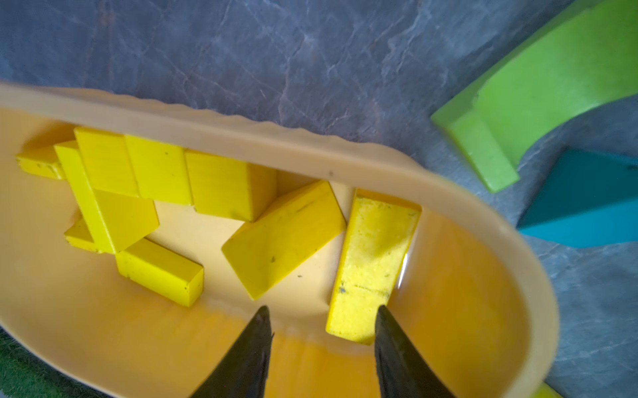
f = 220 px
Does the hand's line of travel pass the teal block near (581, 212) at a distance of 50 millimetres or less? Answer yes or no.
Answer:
no
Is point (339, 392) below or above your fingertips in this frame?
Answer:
below
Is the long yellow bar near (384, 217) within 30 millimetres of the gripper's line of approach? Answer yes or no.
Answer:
no
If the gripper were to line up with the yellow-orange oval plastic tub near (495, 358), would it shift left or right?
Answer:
right
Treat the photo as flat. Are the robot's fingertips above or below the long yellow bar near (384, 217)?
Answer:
below
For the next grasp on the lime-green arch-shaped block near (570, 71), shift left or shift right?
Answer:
right
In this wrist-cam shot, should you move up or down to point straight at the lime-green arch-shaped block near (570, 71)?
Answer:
up
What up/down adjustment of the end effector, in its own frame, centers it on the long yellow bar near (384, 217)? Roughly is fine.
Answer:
up: 35 millimetres
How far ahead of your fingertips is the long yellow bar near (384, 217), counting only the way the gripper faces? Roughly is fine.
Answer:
22 millimetres
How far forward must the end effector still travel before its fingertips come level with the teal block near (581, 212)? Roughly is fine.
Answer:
8 millimetres
